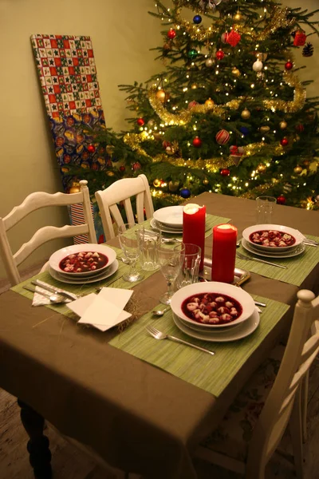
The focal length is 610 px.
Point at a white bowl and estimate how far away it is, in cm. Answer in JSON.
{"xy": [213, 289], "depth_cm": 179.1}
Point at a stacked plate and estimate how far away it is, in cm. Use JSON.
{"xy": [214, 311], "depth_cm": 168.0}
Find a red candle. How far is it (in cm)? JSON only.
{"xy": [194, 227], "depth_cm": 191.2}
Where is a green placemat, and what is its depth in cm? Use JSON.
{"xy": [191, 357], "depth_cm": 156.3}
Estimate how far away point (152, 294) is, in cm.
183.9
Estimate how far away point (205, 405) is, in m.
1.430
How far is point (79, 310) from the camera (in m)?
1.706
